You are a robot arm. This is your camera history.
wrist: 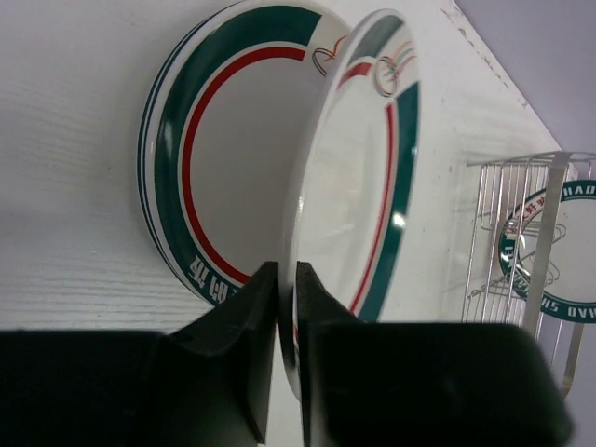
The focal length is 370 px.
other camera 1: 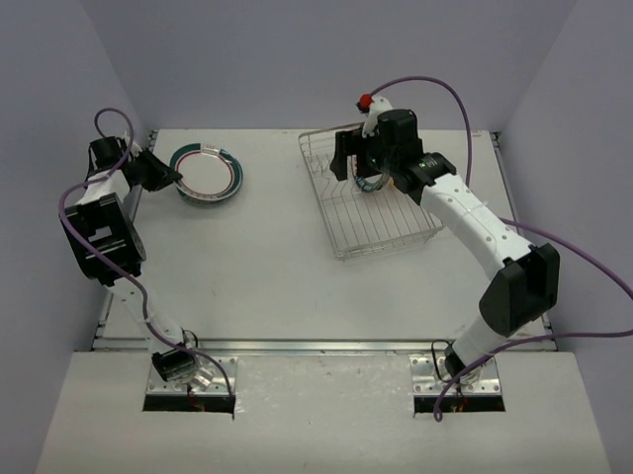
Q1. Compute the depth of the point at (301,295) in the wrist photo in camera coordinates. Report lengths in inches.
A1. The point at (301,295) in the wrist photo sits 4.0 inches from the camera.

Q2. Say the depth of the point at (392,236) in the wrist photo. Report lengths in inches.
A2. The point at (392,236) in the wrist photo is at a depth of 10.7 inches.

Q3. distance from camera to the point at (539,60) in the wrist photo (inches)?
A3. The point at (539,60) in the wrist photo sits 17.4 inches from the camera.

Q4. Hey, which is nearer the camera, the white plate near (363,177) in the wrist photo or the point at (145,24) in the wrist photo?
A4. Looking at the white plate near (363,177) in the wrist photo and the point at (145,24) in the wrist photo, the camera sits closer to the point at (145,24) in the wrist photo.

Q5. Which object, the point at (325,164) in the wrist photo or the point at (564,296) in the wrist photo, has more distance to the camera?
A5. Between the point at (325,164) in the wrist photo and the point at (564,296) in the wrist photo, the object deeper in the scene is the point at (564,296) in the wrist photo.

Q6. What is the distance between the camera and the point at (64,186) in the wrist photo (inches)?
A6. The point at (64,186) in the wrist photo is at a depth of 6.9 inches.

